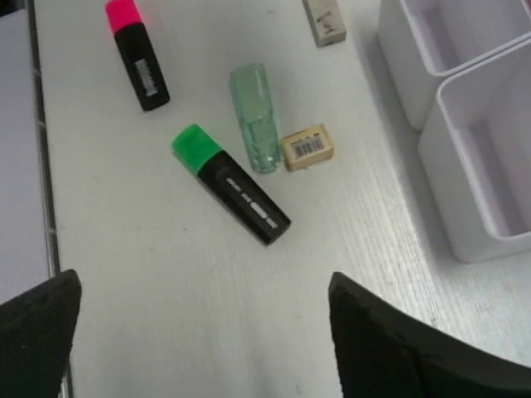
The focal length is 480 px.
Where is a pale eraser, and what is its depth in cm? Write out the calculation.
Position in the image: (321, 5)
Edges: (307, 16), (337, 6)
Apparent size = sqrt((337 - 307)^2 + (16 - 6)^2) = 32 px
Real size ≈ 2.3 cm
Distance = focal length * real size / apparent size = 480 * 2.3 / 32 = 34.5 cm
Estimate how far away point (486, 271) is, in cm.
29.6
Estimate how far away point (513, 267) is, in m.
0.293
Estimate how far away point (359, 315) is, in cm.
11.7
